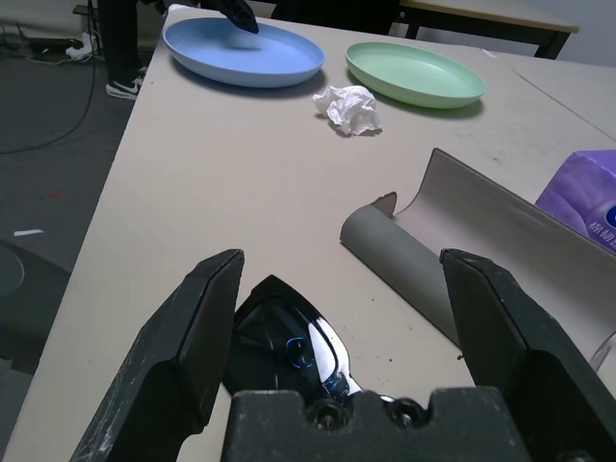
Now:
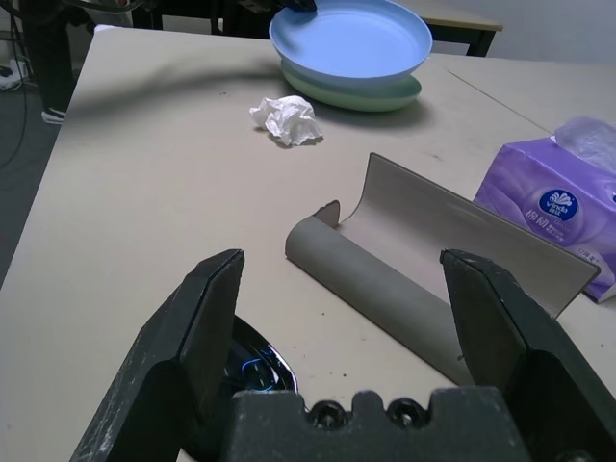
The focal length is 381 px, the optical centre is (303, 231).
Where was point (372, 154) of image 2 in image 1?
[435, 149]
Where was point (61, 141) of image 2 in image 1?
[137, 112]
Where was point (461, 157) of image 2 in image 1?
[522, 162]
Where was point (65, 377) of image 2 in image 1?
[138, 326]
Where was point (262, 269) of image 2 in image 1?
[317, 251]
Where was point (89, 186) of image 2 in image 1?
[161, 156]
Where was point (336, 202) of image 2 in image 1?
[394, 194]
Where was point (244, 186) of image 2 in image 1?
[304, 170]
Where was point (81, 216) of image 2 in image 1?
[153, 183]
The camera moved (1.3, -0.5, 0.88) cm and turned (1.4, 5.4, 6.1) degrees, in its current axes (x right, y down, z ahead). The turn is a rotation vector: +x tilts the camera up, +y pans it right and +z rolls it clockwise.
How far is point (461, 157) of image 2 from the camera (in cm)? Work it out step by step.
Match in image 1: (522, 162)
Lens distortion: small
Without the rotation = (522, 162) rotated by (-1.4, -5.4, -6.1) degrees = (468, 155)
Parallax in x = 468 - 461 = 7 px, too small to triangulate
Depth ≈ 41.3 cm
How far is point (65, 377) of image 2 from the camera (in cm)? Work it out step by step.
Match in image 1: (138, 326)
Lens distortion: small
Without the rotation = (138, 326) rotated by (-1.4, -5.4, -6.1) degrees = (104, 361)
Parallax in x = 104 - 65 = 39 px
Pixels from centre = 104 - 303 = -199 px
Depth = (focal length · move right - pixels from centre · move ahead) / parallax = (381 · 1.3 - (-199) · 0.88) / 39 = (495.3 - (-175.12)) / 39 = 670.42 / 39 = 17.2 cm
